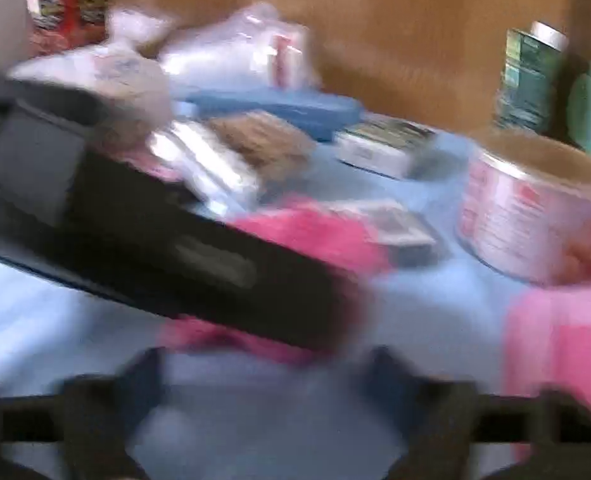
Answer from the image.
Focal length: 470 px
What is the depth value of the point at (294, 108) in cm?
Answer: 36
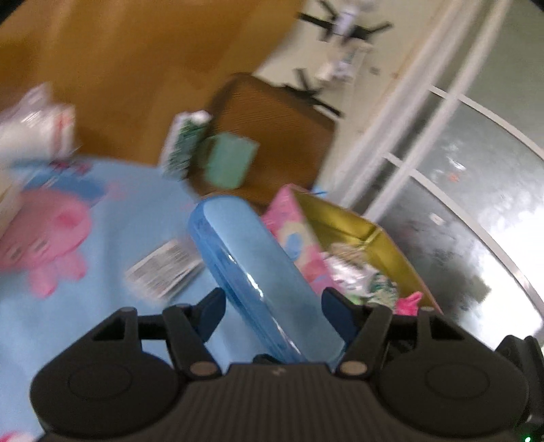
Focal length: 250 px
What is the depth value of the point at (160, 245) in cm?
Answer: 27
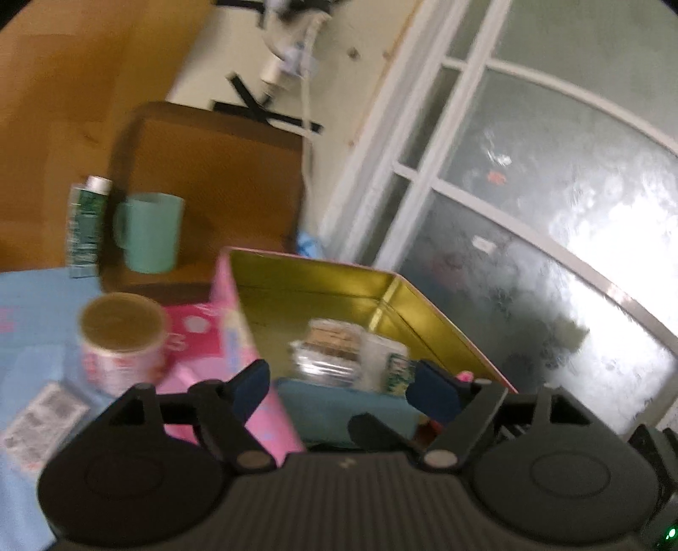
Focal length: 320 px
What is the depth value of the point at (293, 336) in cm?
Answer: 38
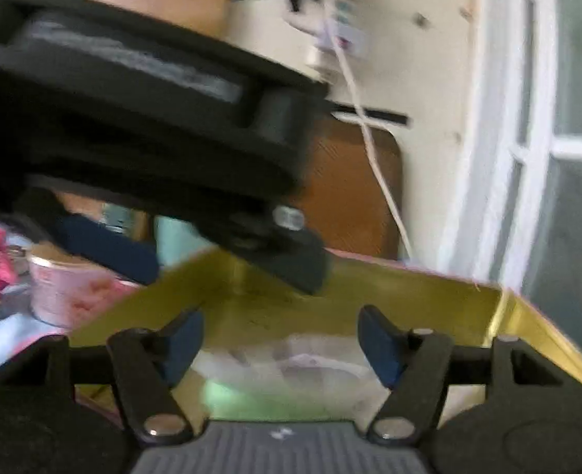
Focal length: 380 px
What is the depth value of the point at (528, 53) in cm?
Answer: 46
